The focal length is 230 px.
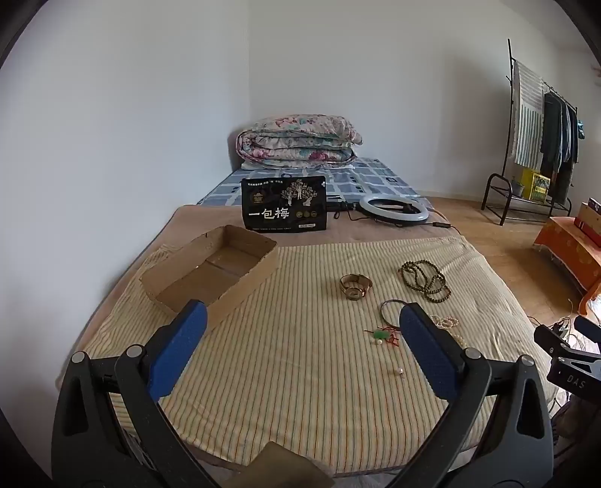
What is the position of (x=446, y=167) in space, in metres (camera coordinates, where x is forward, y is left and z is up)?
(1.737, -1.321, 0.625)

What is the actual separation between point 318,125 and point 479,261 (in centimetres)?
106.7

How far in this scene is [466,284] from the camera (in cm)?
43.0

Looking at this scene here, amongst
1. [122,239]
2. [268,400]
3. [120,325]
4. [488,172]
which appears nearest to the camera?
[268,400]

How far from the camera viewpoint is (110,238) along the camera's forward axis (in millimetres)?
425

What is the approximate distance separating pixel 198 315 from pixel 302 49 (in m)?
1.896

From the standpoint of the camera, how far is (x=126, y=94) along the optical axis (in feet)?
1.269

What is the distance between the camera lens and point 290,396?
0.256 m

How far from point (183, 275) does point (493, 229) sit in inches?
77.28

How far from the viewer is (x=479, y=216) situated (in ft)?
5.104

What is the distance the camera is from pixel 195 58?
675 millimetres

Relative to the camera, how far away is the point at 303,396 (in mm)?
256

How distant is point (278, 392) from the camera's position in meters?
0.262

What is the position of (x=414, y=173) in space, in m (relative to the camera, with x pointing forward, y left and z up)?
(1.799, -0.987, 0.549)

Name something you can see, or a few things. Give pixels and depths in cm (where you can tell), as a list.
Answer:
- folded quilt [299, 143]: 127.5 cm
- empty cardboard box [212, 272]: 47.5 cm
- dark bead necklace [426, 280]
- small earring [400, 372]: 27.7 cm
- thin metal bangle [389, 312]
- black snack bag [284, 205]: 63.0 cm

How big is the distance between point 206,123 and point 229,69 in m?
0.493

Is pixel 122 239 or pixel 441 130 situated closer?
pixel 122 239

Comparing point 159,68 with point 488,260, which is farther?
point 488,260
